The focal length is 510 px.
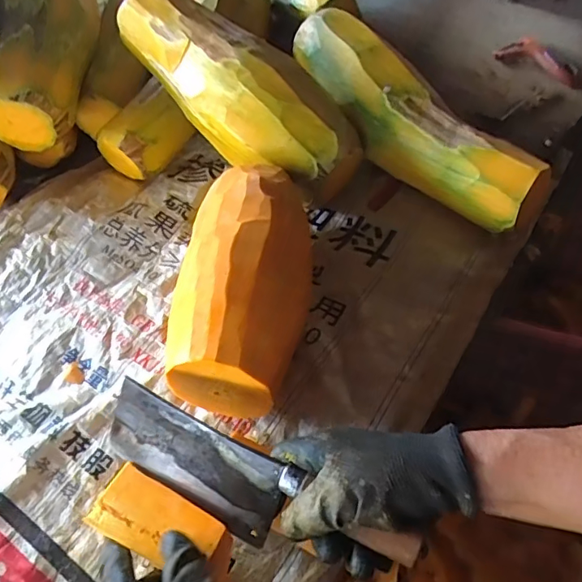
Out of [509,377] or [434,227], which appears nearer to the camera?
[434,227]

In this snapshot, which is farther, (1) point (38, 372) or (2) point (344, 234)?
(2) point (344, 234)

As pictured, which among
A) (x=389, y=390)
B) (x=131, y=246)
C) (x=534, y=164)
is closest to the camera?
(x=389, y=390)

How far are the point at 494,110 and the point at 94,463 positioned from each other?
2.636 ft

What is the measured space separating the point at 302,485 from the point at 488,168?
0.386 m

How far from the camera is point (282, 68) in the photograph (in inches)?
22.17

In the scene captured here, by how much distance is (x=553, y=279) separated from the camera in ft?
3.056

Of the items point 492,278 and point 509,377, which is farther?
point 509,377

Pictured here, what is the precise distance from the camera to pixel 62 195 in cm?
63.8

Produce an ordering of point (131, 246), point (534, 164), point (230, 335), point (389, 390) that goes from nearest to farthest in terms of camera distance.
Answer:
1. point (230, 335)
2. point (389, 390)
3. point (534, 164)
4. point (131, 246)

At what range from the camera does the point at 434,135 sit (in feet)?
1.866

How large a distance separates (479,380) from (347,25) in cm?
50.7

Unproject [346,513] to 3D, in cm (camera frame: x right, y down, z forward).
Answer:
(3.3, 13.2, 29.9)

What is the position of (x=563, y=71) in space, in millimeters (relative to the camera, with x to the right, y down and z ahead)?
(439, -354, 820)

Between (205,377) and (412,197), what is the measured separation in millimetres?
349

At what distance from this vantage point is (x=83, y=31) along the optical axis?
0.678m

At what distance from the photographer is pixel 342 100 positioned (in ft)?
2.018

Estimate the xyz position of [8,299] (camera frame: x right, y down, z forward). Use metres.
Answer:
(-0.317, 0.010, 0.565)

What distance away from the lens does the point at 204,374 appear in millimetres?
399

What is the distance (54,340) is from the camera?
0.518m

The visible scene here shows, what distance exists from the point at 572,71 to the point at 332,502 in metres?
0.833

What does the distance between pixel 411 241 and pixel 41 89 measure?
45.5 centimetres

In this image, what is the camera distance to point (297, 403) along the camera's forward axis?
45.8 centimetres
